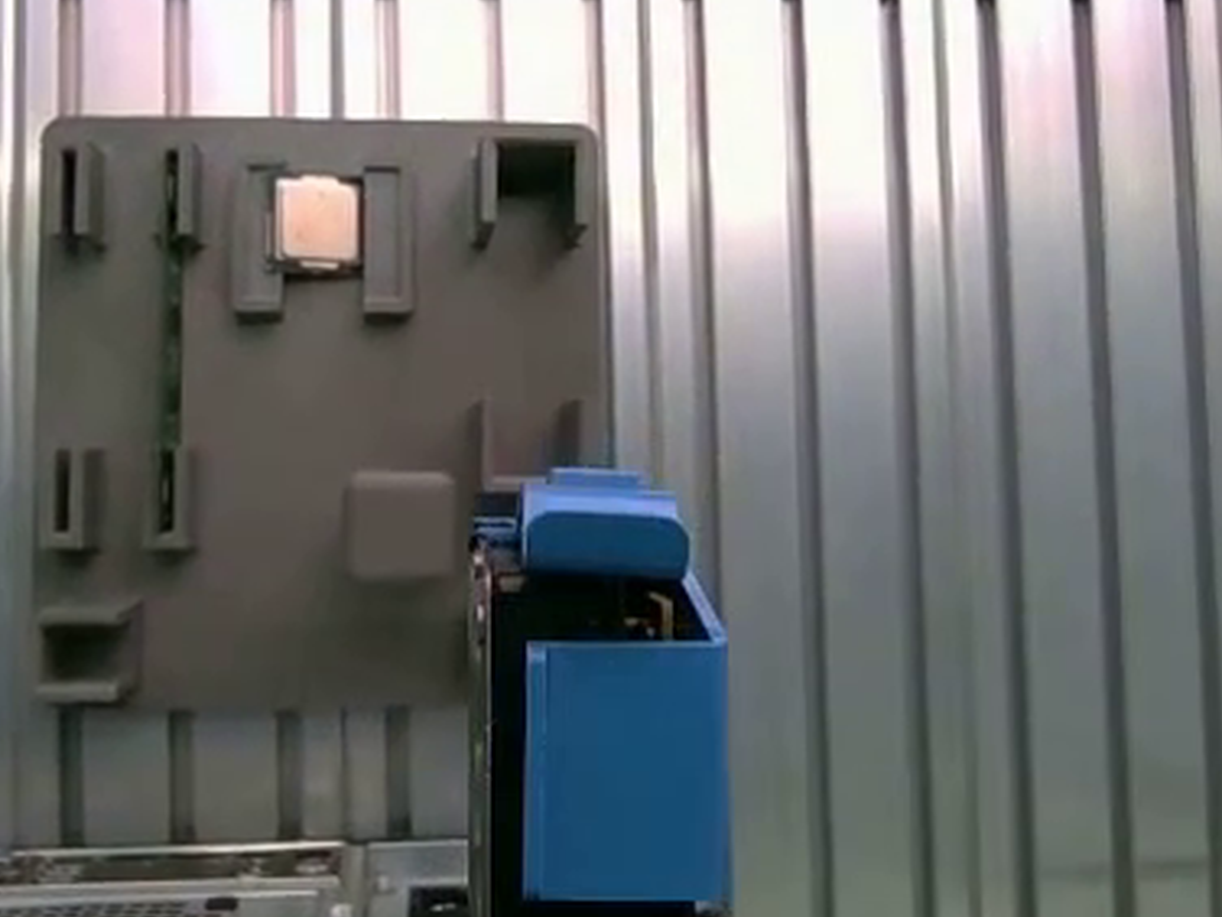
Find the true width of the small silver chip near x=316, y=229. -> Around 3.0cm, I'd say.
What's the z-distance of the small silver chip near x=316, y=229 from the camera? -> The small silver chip near x=316, y=229 sits about 46.6cm away.
